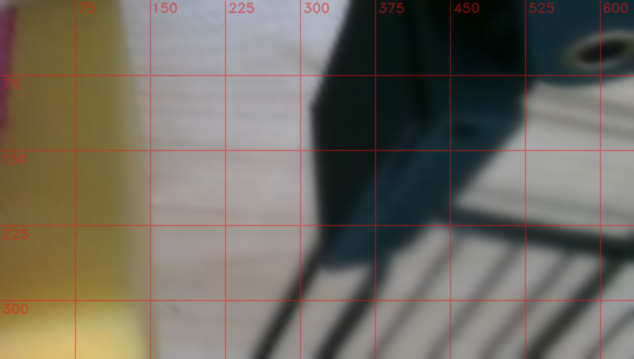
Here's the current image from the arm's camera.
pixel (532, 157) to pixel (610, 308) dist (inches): 3.6
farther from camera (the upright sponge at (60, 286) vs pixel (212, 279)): pixel (212, 279)
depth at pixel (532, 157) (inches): 10.5
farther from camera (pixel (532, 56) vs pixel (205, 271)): pixel (205, 271)
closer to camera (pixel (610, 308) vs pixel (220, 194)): pixel (220, 194)
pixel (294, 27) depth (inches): 8.6
